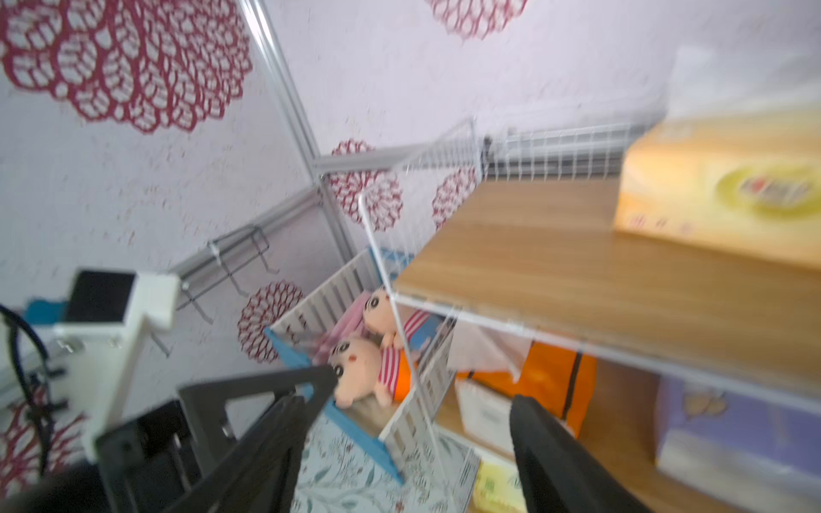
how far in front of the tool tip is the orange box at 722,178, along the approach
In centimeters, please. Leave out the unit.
9.1
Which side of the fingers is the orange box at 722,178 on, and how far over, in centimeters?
right 16.6
